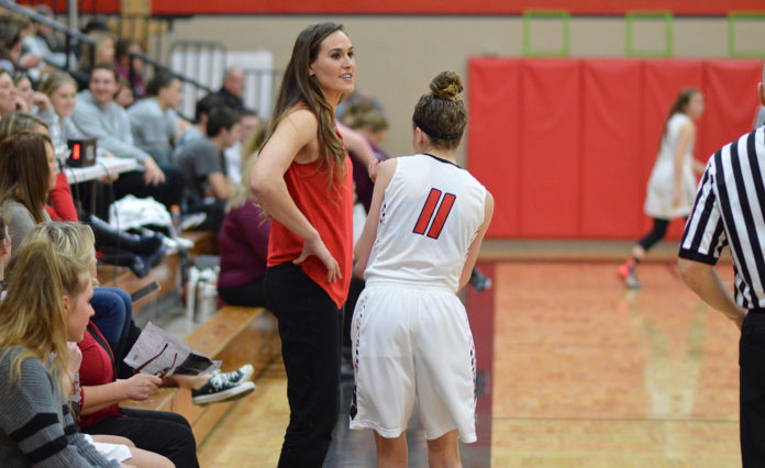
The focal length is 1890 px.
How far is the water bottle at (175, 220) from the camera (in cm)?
1162.9
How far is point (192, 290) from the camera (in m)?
10.516
